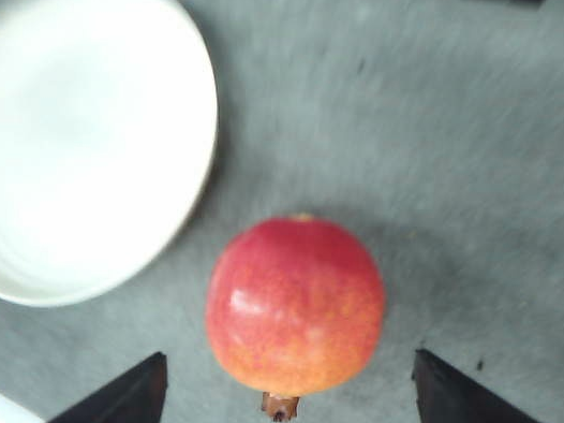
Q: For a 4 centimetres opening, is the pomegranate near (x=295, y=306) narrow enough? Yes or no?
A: no
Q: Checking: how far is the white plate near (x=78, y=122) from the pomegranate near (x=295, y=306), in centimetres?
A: 21.7 centimetres
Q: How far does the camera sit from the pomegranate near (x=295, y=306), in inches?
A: 7.0 inches
